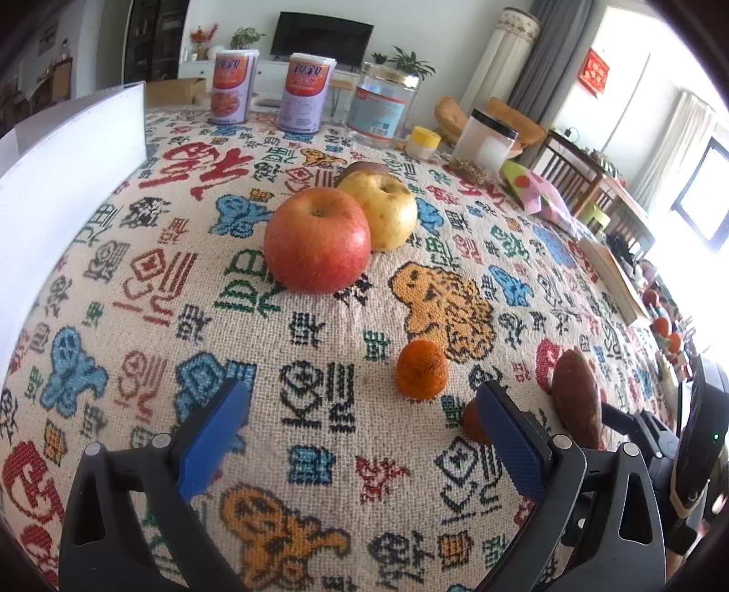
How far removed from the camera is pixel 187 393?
11.9 centimetres

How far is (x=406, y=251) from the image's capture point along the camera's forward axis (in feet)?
0.77

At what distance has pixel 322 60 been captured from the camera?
0.26 metres

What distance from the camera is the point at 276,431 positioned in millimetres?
124

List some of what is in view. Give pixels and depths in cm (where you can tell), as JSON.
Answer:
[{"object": "white board", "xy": [69, 155]}, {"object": "red apple", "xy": [317, 239], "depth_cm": 14.1}, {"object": "yellow apple", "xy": [381, 212], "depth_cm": 18.8}]

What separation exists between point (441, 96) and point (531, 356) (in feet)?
9.55

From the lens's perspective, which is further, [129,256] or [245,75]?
[245,75]

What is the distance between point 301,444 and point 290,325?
6.9cm

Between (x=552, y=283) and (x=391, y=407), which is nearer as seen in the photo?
(x=391, y=407)

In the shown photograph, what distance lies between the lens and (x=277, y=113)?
0.39m

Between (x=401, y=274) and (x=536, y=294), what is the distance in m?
0.17

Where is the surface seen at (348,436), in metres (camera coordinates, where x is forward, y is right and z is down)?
(0.132, -0.006, 0.068)

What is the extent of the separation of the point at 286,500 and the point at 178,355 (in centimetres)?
9.4

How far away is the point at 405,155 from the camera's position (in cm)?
39.9

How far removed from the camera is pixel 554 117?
4.984ft

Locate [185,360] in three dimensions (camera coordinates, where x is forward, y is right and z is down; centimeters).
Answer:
(12.9, -9.5, 3.2)

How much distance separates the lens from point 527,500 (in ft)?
0.41

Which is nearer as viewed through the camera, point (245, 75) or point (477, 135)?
point (245, 75)
